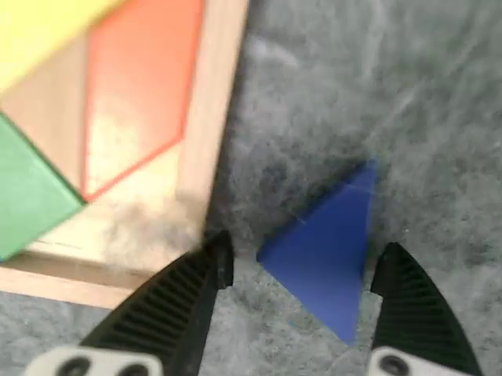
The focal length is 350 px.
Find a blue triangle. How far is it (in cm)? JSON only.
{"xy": [325, 259], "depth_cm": 11.9}
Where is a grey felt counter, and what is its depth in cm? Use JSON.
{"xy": [408, 94], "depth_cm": 10.3}
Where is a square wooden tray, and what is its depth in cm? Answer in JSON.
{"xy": [216, 110], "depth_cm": 9.7}
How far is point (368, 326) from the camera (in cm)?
13.3
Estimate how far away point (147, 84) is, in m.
0.10
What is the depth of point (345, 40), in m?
0.10
